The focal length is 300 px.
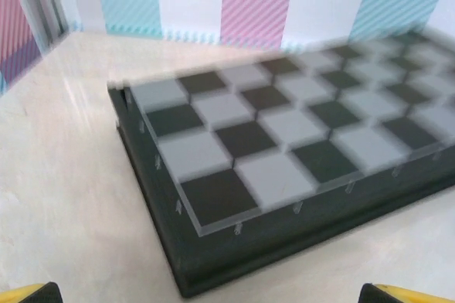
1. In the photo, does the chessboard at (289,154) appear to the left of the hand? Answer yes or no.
no
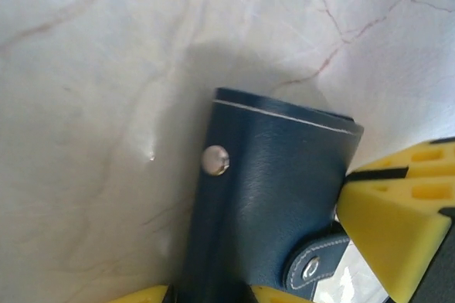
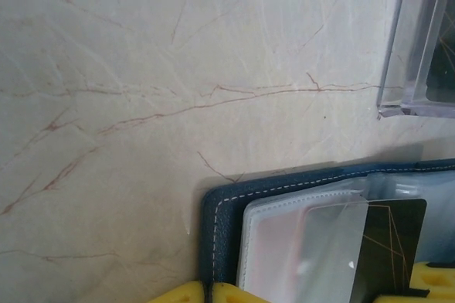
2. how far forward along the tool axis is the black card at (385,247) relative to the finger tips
2 cm
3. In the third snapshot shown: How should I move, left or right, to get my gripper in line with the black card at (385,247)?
right
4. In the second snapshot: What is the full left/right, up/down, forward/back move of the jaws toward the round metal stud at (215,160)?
0 cm to the right, 5 cm up, 0 cm back
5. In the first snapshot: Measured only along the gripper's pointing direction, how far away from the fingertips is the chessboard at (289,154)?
13 cm
